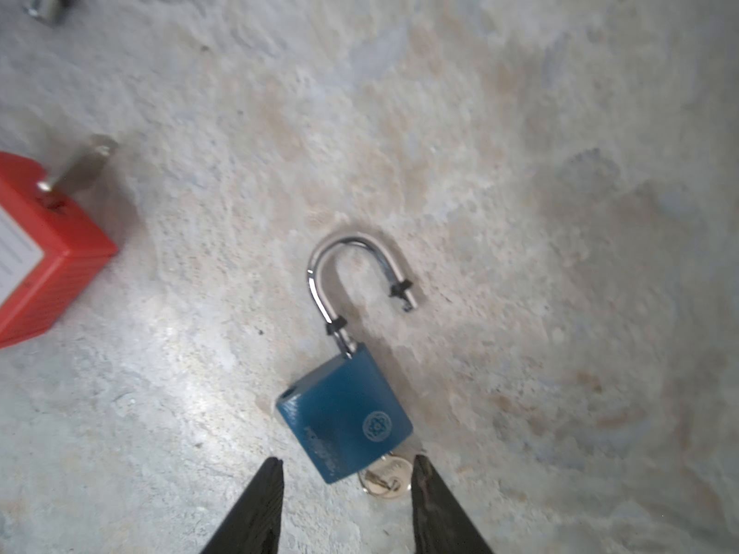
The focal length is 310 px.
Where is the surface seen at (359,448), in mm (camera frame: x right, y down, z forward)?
(-4, 57, 106)

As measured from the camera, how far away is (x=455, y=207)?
0.115 m

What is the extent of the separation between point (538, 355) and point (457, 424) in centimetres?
3.9

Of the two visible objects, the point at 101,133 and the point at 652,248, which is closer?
the point at 101,133

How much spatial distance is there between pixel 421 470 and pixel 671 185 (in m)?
0.126

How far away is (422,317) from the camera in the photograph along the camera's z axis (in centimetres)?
11.8

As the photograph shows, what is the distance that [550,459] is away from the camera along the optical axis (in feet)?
0.425

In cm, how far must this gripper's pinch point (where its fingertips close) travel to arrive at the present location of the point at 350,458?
1.6

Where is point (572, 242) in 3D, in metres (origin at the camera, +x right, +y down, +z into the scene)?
(0.072, -0.011, 0.121)

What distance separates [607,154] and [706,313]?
0.069 metres

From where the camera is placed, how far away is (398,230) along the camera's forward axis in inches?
4.49

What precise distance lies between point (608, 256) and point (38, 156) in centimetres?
20.4

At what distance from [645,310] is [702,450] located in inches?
2.46

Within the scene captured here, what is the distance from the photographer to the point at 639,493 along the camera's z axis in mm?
135

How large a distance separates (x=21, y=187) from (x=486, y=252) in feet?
0.492

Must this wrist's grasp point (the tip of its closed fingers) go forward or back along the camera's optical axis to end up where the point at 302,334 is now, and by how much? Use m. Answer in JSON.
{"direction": "forward", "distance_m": 0.024}

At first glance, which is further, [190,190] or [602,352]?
[602,352]

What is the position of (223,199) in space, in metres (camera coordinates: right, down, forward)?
(-0.052, -0.025, 0.107)

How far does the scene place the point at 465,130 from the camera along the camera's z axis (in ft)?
0.371

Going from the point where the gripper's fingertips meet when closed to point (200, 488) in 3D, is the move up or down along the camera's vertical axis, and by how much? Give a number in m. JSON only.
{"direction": "down", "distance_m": 0.024}

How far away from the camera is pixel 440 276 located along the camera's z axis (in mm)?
117

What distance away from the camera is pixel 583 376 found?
12.7 cm

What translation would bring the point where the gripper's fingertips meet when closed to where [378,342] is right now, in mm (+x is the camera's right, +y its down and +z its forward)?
(14, -33, 27)

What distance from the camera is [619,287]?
0.409 ft
